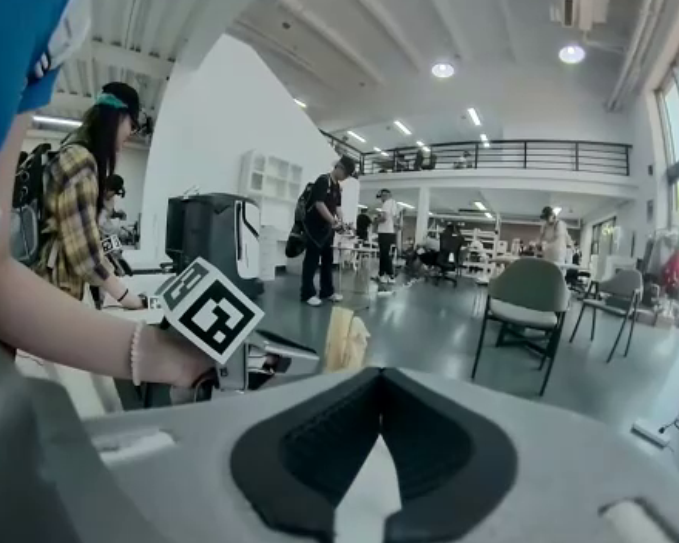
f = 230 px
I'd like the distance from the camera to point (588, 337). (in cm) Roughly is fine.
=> 155
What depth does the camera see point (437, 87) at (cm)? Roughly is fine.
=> 526
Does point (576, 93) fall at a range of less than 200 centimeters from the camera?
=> Nope
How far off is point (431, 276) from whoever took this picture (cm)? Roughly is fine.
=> 478
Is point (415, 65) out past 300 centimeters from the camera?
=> Yep
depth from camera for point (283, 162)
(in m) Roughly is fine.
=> 3.58
